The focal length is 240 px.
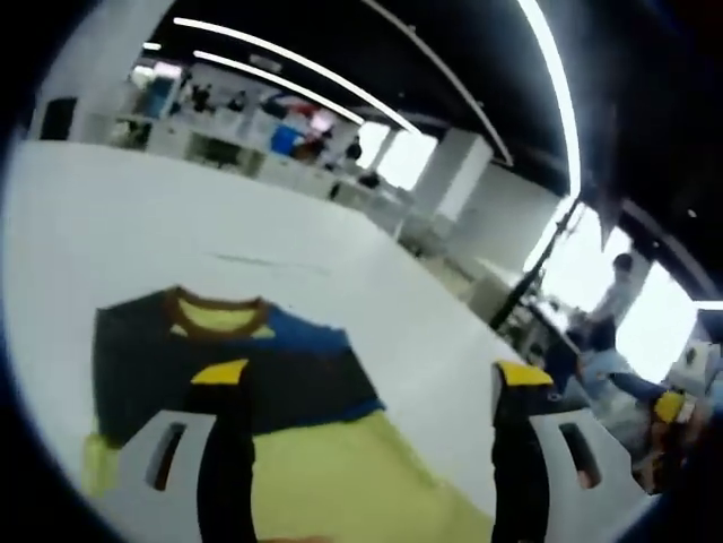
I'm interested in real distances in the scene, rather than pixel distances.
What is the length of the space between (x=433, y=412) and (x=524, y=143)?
4422 millimetres

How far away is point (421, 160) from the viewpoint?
19.013 feet

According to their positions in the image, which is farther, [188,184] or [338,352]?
[188,184]

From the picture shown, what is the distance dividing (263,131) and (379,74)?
3146mm

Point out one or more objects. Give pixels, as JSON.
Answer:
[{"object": "white table", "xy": [124, 226]}]

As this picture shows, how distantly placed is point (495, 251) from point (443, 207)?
5.004 ft

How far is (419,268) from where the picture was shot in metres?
0.885

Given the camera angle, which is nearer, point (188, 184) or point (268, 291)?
point (268, 291)

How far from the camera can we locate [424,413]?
0.931 ft

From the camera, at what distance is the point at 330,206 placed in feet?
3.418

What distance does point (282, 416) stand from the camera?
0.627 feet

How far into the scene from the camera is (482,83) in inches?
91.70

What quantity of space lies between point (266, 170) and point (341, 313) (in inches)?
81.51

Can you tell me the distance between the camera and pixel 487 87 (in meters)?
2.369

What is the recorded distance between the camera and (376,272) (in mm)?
652

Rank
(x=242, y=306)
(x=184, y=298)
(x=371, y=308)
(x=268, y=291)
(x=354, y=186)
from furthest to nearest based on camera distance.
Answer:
(x=354, y=186), (x=371, y=308), (x=268, y=291), (x=242, y=306), (x=184, y=298)

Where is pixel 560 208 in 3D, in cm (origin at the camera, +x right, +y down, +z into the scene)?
(373.3, -109.5, 352.4)

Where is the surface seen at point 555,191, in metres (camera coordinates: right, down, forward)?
(3.720, -1.466, 3.618)
